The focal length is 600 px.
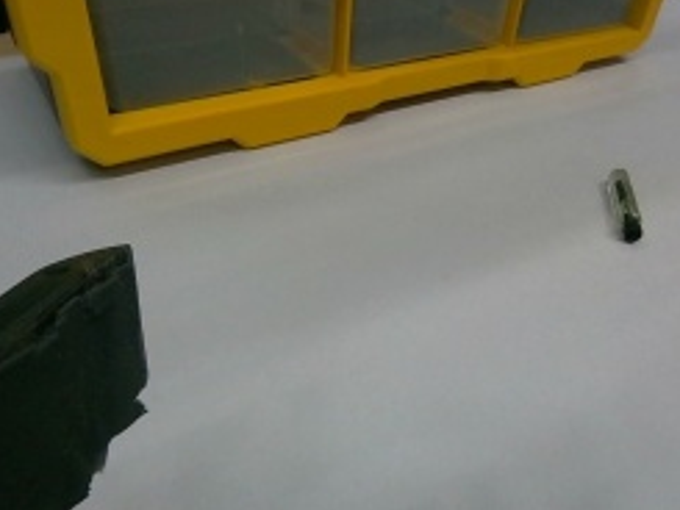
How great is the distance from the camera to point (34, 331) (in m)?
0.070

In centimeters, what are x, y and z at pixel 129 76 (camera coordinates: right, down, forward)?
(-9.1, -7.7, 26.6)

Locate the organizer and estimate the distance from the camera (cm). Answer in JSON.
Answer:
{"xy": [351, 98], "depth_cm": 31.7}

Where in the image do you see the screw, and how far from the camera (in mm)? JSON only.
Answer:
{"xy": [625, 203], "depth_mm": 273}

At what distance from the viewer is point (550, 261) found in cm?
24.9

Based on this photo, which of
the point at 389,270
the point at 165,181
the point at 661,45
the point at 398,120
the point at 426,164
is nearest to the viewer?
the point at 389,270

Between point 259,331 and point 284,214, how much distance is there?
6.8 cm

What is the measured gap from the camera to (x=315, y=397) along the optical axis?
19.3 cm

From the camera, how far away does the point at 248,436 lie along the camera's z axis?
18.1 cm

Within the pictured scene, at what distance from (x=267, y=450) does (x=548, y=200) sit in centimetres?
18.2

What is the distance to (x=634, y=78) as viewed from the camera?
40.7cm

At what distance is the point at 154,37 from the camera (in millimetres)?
262

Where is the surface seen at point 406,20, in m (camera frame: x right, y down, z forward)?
(0.037, -0.127, 0.323)

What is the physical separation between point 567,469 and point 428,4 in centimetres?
25.0

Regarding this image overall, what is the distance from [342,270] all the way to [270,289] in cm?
3.0

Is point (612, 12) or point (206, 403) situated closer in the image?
point (206, 403)

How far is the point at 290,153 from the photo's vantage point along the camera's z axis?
0.995ft

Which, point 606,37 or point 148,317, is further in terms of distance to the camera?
point 606,37

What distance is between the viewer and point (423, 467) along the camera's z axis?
0.575 ft
